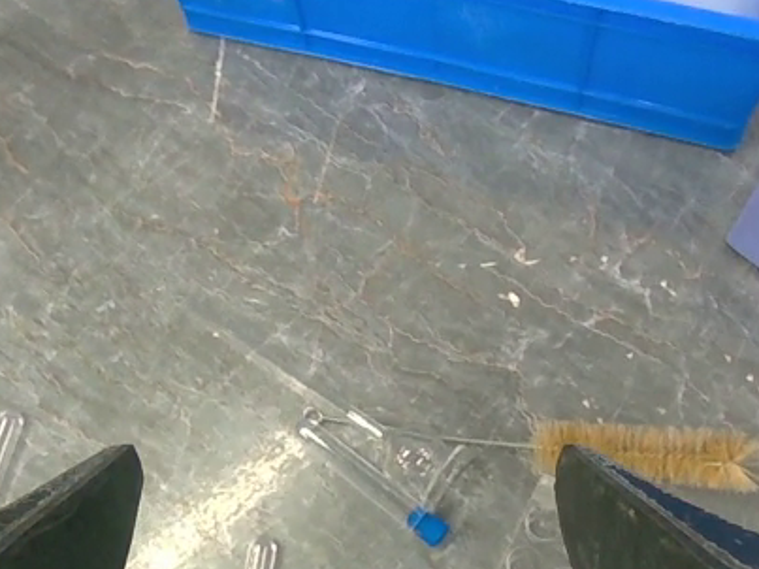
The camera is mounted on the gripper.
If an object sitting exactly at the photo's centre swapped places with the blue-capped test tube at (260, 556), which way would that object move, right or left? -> Left
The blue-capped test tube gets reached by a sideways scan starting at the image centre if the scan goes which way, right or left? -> Left
